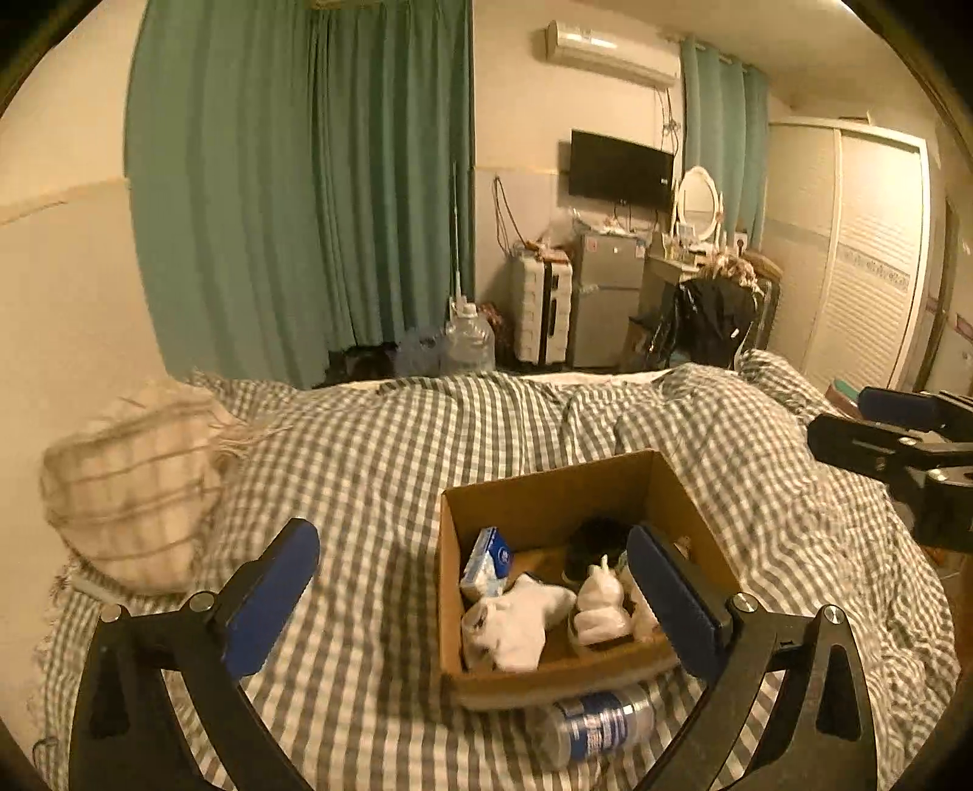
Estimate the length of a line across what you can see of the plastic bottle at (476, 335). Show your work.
Actual size ≈ 23.2 cm
Endpoints: (445, 335), (493, 335)
Apparent size = 493 − 445 = 48 px
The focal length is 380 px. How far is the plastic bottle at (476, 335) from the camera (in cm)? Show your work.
Distance from the camera = focal length × actual size ÷ apparent size = 380 × 23.2 ÷ 48 = 183.7 cm
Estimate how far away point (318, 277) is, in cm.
191.7
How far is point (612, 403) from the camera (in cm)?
55.6
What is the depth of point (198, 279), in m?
0.826
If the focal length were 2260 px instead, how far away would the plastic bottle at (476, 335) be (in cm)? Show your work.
Distance from the camera = focal length × actual size ÷ apparent size = 2260 × 23.2 ÷ 48 = 1092.3 cm
